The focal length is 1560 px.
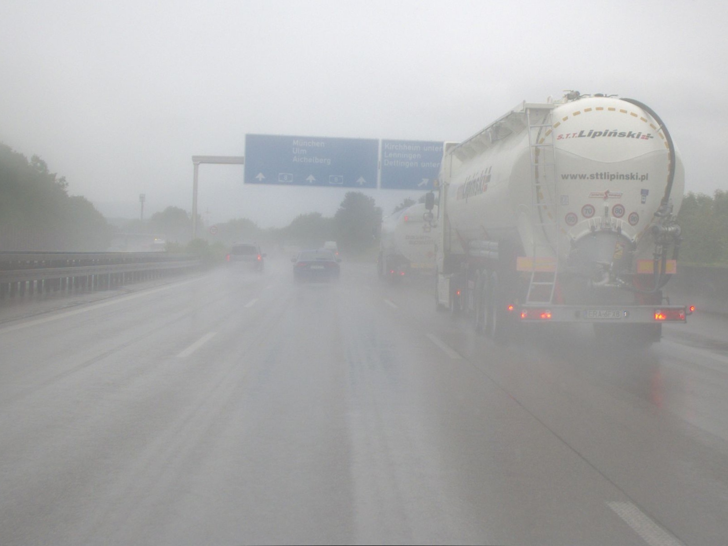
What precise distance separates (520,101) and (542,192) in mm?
1269

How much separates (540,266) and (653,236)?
1587 millimetres

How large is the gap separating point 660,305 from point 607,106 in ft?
9.23

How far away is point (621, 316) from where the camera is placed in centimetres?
2100

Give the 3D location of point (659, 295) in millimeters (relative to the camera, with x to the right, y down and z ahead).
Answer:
(4051, 299, 21344)

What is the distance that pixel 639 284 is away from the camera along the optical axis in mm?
21353

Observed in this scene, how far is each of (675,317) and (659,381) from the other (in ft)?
2.97

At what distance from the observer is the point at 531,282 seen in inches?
842

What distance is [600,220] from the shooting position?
21.0 metres

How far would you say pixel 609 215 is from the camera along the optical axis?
68.7 feet

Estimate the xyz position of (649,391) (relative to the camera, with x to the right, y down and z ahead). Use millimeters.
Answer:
(3893, 1609, 21278)

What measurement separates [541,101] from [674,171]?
2.02 m

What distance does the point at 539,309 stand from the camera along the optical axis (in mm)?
21286

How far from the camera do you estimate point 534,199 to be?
2130cm

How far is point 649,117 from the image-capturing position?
21.1m

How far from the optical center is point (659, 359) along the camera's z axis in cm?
2131

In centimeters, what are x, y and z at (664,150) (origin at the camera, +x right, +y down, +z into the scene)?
(404, -164, 2097)

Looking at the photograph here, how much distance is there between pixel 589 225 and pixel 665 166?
1.29m
